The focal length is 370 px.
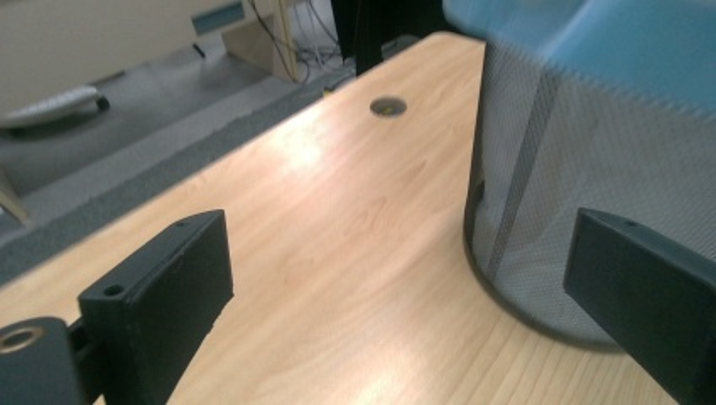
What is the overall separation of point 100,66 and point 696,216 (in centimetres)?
148.4

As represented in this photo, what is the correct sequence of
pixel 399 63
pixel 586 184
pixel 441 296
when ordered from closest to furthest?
pixel 586 184 → pixel 441 296 → pixel 399 63

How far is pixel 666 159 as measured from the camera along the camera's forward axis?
0.505 feet

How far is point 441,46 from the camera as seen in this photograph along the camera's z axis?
0.61 metres

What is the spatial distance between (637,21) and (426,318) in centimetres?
23.6

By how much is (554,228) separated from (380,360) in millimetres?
151

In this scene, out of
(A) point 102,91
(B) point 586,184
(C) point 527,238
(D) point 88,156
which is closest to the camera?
(B) point 586,184

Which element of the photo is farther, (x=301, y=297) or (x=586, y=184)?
(x=301, y=297)

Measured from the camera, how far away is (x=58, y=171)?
1377 mm

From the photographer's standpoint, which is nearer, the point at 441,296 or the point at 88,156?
the point at 441,296

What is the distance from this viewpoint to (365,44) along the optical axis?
150.1 centimetres

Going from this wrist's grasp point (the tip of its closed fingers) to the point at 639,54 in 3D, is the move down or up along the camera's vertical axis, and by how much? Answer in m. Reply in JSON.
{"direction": "up", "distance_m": 0.048}

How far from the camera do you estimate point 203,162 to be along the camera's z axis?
1.37m

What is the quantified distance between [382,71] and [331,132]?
166 millimetres

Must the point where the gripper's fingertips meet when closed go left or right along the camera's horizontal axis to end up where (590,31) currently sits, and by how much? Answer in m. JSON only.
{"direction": "right", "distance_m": 0.058}

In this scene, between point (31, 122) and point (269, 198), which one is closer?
point (269, 198)

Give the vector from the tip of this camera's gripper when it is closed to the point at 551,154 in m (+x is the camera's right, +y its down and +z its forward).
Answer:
(0.088, -0.032, 0.070)

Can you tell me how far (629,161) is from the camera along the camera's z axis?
6.36 inches

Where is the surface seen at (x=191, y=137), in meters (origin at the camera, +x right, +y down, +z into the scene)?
(-0.678, -0.266, 1.487)

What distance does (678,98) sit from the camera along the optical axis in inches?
3.88

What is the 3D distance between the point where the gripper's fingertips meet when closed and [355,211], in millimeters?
254

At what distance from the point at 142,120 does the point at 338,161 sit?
1515mm

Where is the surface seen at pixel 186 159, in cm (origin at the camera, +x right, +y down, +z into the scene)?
(-65.2, -16.5, 138.9)

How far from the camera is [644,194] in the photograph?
16.8 cm

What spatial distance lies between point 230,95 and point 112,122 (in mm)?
515

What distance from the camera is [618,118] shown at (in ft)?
0.50

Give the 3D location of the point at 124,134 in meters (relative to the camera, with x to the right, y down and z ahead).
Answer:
(-0.979, -0.288, 1.522)
